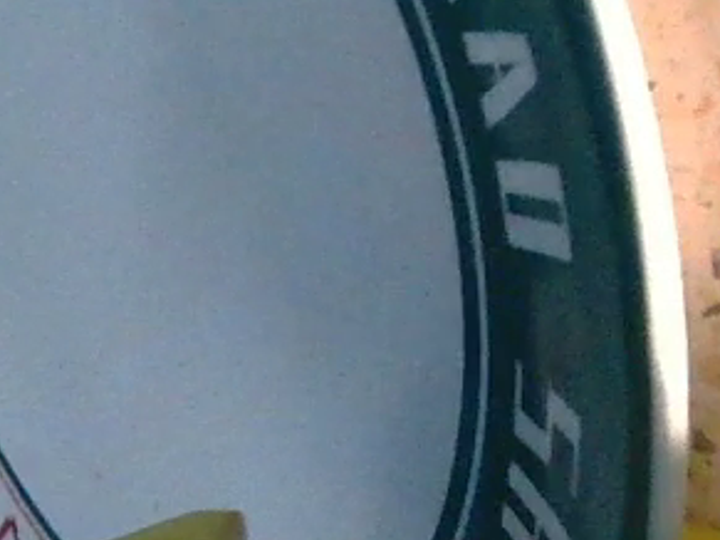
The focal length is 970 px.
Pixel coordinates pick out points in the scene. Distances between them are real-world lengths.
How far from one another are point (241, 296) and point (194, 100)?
0.077 feet

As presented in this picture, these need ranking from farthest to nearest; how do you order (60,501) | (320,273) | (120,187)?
(60,501), (120,187), (320,273)

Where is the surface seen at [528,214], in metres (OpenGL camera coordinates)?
(0.012, 0.004, -0.068)

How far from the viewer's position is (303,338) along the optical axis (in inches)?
4.28

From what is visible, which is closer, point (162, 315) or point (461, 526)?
point (461, 526)

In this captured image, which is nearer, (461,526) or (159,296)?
(461,526)

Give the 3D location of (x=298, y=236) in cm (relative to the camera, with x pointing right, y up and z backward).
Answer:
(-0.7, 0.4, -10.4)

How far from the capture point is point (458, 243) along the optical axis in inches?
3.32

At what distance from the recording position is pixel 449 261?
8.7cm

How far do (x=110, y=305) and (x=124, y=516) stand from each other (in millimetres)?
35

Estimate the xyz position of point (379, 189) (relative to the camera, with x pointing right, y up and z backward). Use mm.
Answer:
(2, 8, -93)

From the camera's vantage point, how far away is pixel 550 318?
6.8 cm

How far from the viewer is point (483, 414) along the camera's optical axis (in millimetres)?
86

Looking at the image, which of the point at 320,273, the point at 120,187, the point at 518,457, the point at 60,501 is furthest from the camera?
the point at 60,501

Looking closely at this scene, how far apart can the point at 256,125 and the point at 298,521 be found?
0.048 metres

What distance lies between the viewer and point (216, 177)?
0.113 metres

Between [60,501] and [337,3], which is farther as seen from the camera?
[60,501]

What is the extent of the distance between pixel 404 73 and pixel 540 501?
3.7cm

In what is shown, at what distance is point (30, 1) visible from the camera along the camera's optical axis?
131 mm

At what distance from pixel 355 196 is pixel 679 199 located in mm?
32

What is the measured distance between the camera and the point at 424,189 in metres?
0.087

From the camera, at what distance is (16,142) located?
0.478ft

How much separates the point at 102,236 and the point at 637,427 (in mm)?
93
